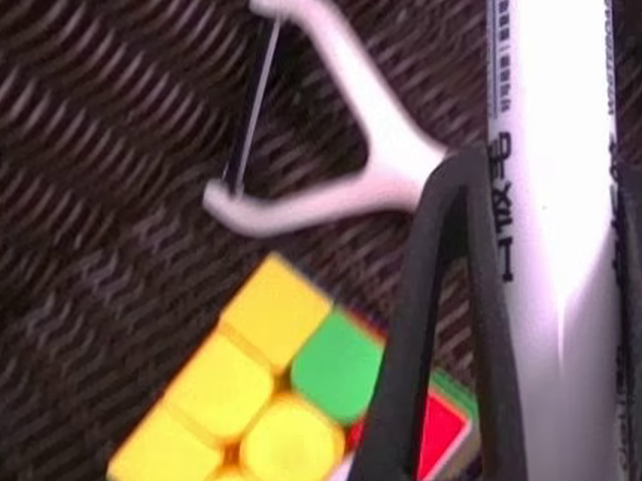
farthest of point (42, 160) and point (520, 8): point (42, 160)
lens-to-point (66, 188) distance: 27 cm
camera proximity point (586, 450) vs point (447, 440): point (586, 450)
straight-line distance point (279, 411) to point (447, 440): 3 cm
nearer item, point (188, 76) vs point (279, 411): point (279, 411)
